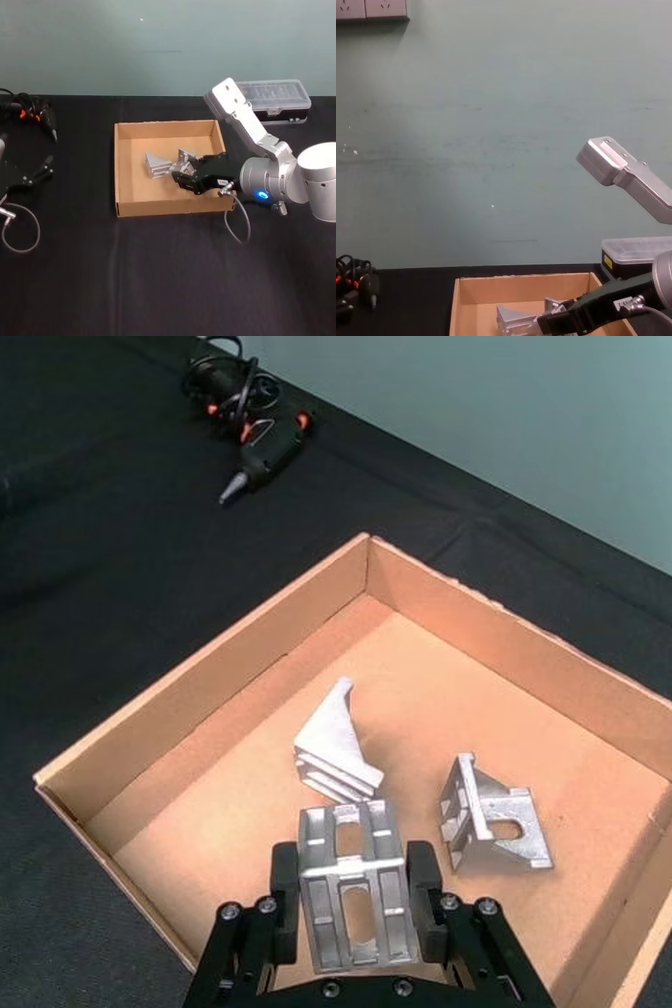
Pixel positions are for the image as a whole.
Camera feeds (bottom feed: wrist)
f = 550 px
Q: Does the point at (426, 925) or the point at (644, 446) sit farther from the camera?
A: The more distant is the point at (644, 446).
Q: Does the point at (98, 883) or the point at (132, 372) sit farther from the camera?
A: The more distant is the point at (132, 372).
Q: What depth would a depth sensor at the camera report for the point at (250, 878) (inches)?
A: Around 8.8 in.
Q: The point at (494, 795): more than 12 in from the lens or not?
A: No
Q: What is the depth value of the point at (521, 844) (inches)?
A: It's about 9.0 in away.
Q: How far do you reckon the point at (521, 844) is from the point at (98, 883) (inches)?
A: Straight line: 6.9 in.
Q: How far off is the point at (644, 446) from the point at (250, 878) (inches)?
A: The distance is about 22.9 in.
